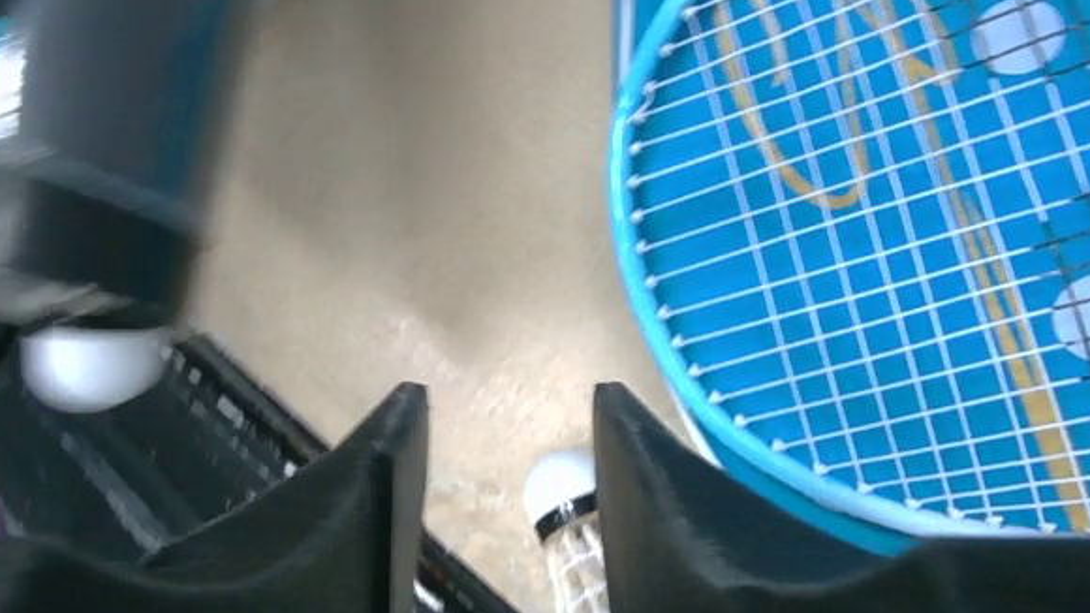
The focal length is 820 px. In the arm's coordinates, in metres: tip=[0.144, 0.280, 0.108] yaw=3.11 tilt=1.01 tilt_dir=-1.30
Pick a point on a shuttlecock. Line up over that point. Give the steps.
Shuttlecock: at (560, 502)
Where the gripper would land: (635, 381)
Error right in the image ≈ -0.022 m
Error up in the image ≈ -0.035 m
Image right, in the arm's axes = (cos(yaw), sin(yaw)) = (cos(3.11), sin(3.11)) = (-1.000, 0.032)
Image up, in the arm's axes = (-sin(yaw), cos(yaw)) = (-0.032, -1.000)
Move = error right × image right + error up × image up = -0.022 × (-1.000, 0.032) + (-0.035) × (-0.032, -1.000) = (0.023, 0.034) m
New position = tip + move = (0.144, 0.280) + (0.023, 0.034) = (0.167, 0.314) m
Distance to move = √(0.023² + 0.034²) = 0.041 m
Lined up to begin with (within 0.02 m)? 0.041 ≥ 0.02, so no
